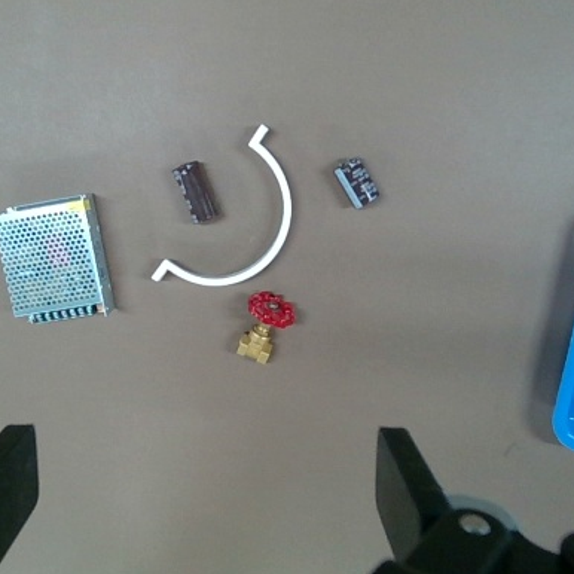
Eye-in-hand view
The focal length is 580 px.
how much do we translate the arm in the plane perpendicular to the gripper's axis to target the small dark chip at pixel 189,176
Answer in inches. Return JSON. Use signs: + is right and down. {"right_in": -1.8, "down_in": -3.6}
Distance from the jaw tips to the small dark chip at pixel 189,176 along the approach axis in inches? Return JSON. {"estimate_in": 17.2}
